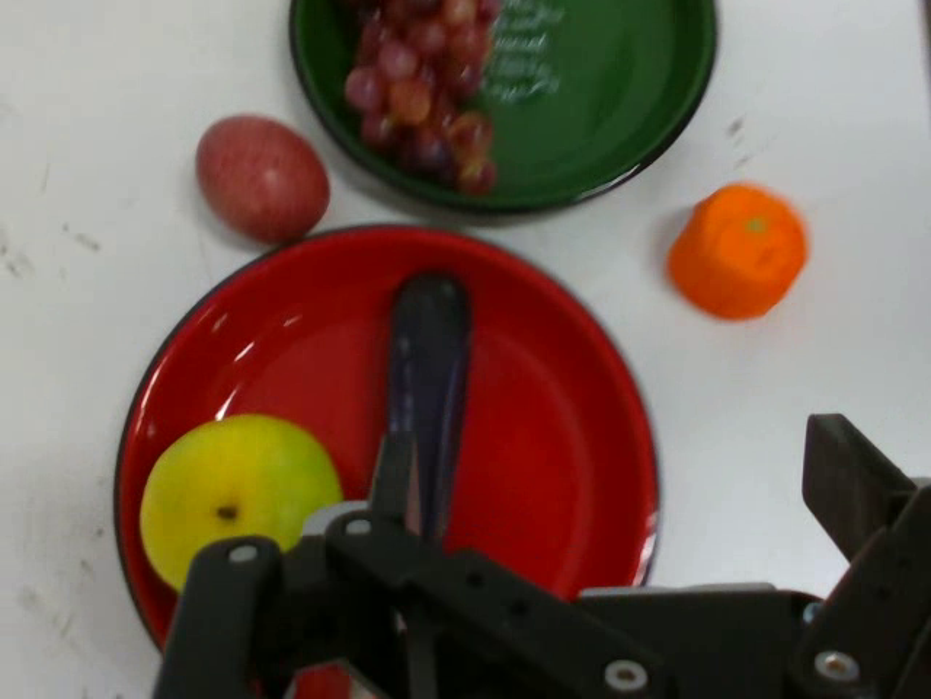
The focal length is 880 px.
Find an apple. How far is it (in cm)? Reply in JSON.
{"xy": [240, 495], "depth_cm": 35.6}
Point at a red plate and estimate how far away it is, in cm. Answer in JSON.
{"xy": [582, 437], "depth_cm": 41.5}
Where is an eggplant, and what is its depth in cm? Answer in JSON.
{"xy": [426, 379], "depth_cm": 39.5}
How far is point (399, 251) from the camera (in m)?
0.42
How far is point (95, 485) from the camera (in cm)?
42.2
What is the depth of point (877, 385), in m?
0.43
